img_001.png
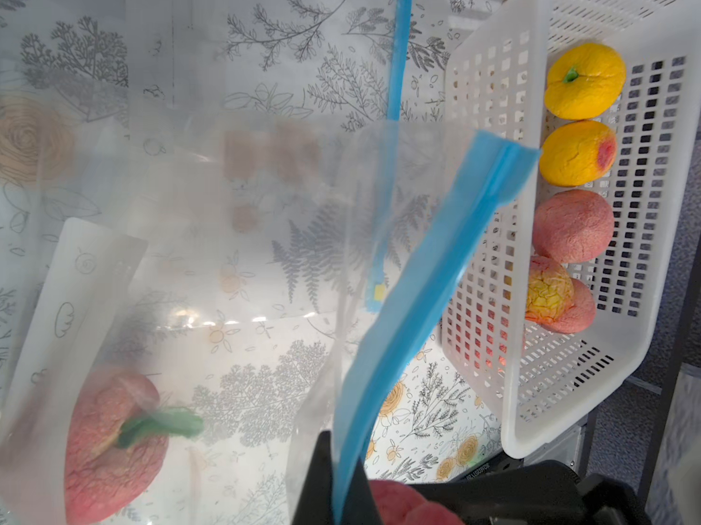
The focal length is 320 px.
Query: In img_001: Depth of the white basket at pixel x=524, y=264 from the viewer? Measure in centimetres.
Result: 22.1 centimetres
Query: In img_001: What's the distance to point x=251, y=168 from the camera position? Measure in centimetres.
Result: 21.4 centimetres
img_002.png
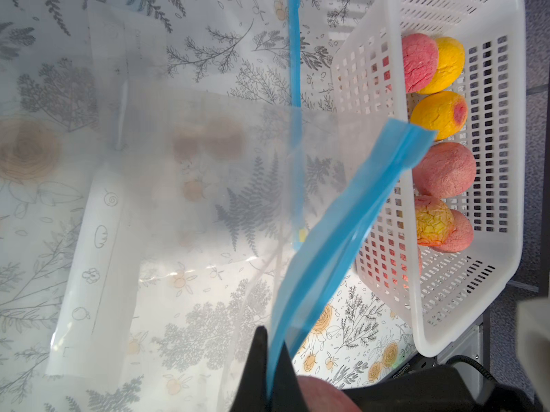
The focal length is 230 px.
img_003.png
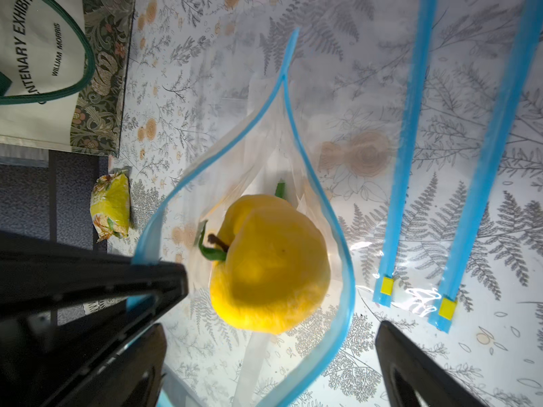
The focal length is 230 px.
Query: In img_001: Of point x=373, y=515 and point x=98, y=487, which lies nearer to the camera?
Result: point x=373, y=515
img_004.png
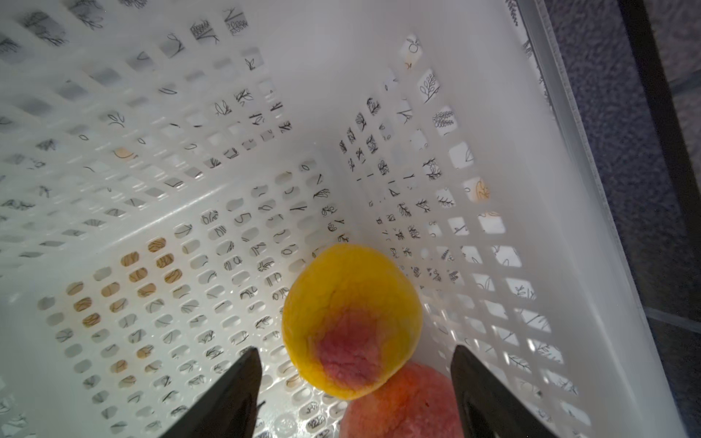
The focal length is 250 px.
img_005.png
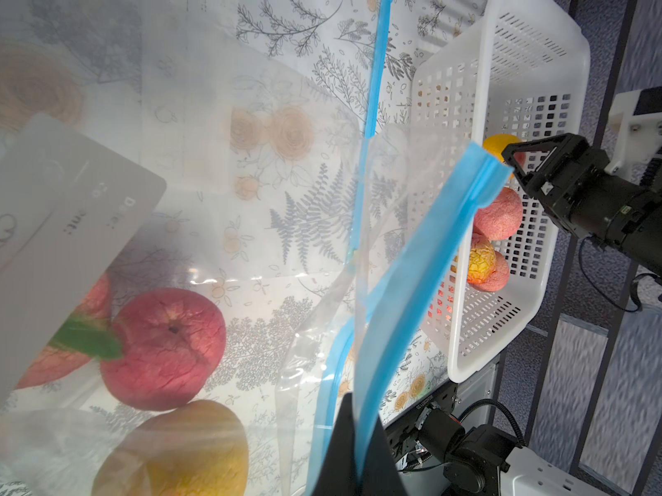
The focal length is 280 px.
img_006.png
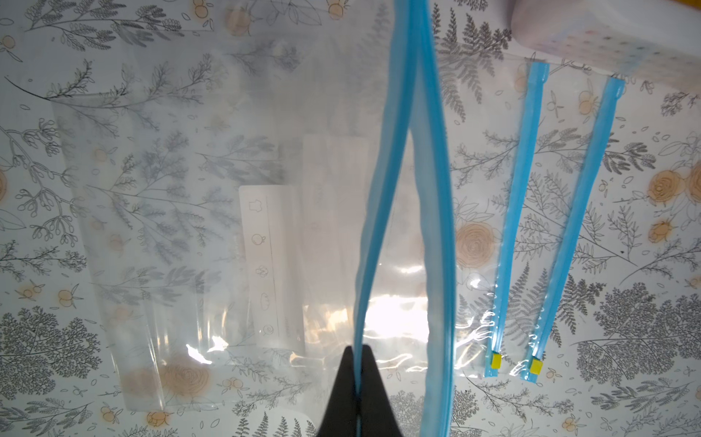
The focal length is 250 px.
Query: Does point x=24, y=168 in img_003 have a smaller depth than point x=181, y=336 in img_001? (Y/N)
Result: N
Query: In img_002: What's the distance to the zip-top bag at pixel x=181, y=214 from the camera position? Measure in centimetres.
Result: 20.6 centimetres
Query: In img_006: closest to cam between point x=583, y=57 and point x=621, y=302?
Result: point x=583, y=57
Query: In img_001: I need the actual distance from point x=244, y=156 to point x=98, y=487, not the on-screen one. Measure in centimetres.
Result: 19.8 centimetres
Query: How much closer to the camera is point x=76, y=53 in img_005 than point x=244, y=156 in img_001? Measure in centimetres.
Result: 5.1 centimetres
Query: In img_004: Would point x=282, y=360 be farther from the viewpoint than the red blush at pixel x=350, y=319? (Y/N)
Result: Y
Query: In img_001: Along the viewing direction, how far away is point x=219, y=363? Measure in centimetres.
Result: 22.8 centimetres
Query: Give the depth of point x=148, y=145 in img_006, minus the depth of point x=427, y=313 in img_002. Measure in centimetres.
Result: -8.2 centimetres
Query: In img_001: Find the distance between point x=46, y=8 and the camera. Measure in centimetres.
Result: 14.7 centimetres
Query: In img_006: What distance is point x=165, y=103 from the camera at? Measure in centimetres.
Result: 18.8 centimetres
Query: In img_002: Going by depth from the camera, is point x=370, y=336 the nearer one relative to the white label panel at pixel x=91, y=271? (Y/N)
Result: N
